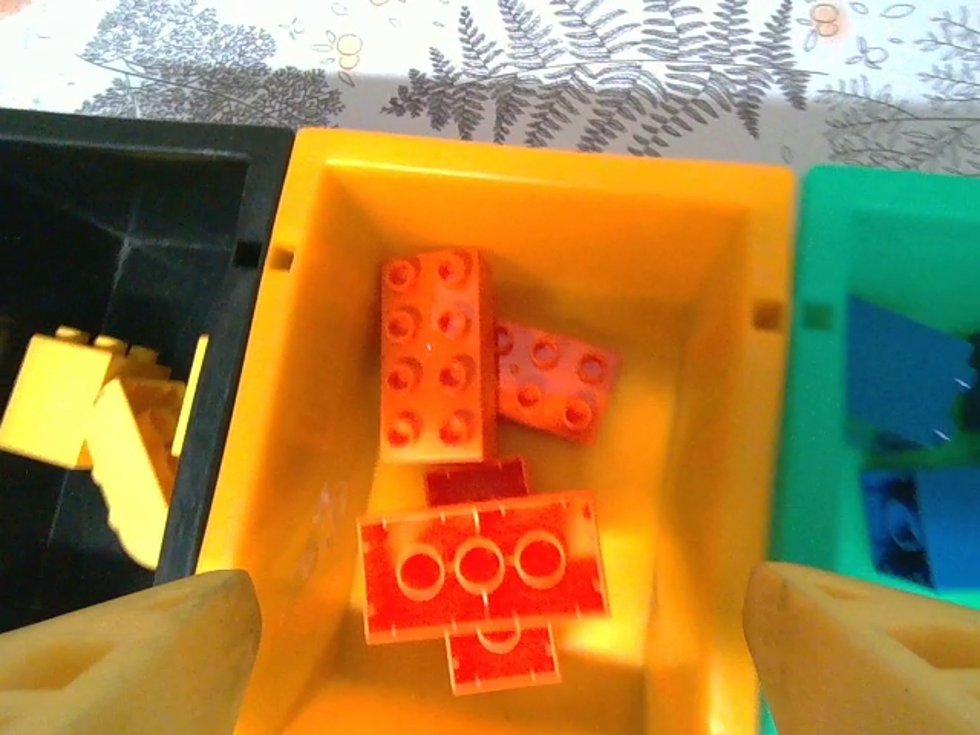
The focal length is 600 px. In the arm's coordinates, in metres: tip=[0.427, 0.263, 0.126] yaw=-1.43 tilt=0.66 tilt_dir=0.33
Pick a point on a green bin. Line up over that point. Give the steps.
Green bin: pixel (812, 385)
Where the gripper would land: (535, 554)
Error right in the image ≈ 0.061 m
Error up in the image ≈ 0.036 m
Image right, in the arm's axes = (cos(yaw), sin(yaw)) = (cos(-1.43), sin(-1.43)) = (0.140, -0.990)
Image up, in the arm's axes = (-sin(yaw), cos(yaw)) = (0.990, 0.140)
Move = error right · image right + error up · image up = 0.061 · (0.140, -0.990) + 0.036 · (0.990, 0.140) = (0.044, -0.055) m
Target = tip + move = (0.427, 0.263) + (0.044, -0.055) = (0.471, 0.208) m
Distance to move = √(0.044² + (-0.055)²) = 0.070 m
Lined up already (within 0.02 m)? 0.070 ≥ 0.02, so no
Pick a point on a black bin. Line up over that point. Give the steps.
Black bin: pixel (138, 198)
Where the gripper would land: (535, 554)
Error right in the image ≈ -0.124 m
Error up in the image ≈ 0.111 m
Image right, in the arm's axes = (cos(yaw), sin(yaw)) = (cos(-1.43), sin(-1.43)) = (0.140, -0.990)
Image up, in the arm's axes = (-sin(yaw), cos(yaw)) = (0.990, 0.140)
Move = error right · image right + error up · image up = -0.124 · (0.140, -0.990) + 0.111 · (0.990, 0.140) = (0.093, 0.138) m
Target = tip + move = (0.427, 0.263) + (0.093, 0.138) = (0.520, 0.401) m
Distance to move = √(0.093² + 0.138²) = 0.166 m
Lined up already (within 0.02 m)? 0.166 ≥ 0.02, so no
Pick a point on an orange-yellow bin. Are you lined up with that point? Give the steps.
Orange-yellow bin: pixel (689, 261)
Where the gripper would land: (535, 554)
Error right in the image ≈ 0.044 m
Error up in the image ≈ 0.077 m
Image right, in the arm's axes = (cos(yaw), sin(yaw)) = (cos(-1.43), sin(-1.43)) = (0.140, -0.990)
Image up, in the arm's axes = (-sin(yaw), cos(yaw)) = (0.990, 0.140)
Move = error right · image right + error up · image up = 0.044 · (0.140, -0.990) + 0.077 · (0.990, 0.140) = (0.082, -0.033) m
Target = tip + move = (0.427, 0.263) + (0.082, -0.033) = (0.509, 0.230) m
Distance to move = √(0.082² + (-0.033)²) = 0.088 m
Lined up (within 0.02 m)? 0.088 ≥ 0.02, so no
